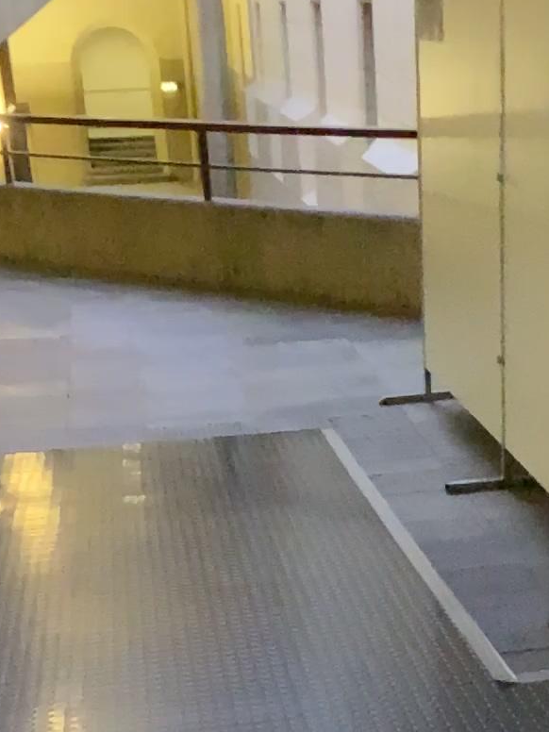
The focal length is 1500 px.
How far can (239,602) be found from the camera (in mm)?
3826

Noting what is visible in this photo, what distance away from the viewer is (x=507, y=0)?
14.4 ft

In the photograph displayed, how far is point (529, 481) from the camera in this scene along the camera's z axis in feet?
15.9

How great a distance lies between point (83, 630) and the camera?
143 inches
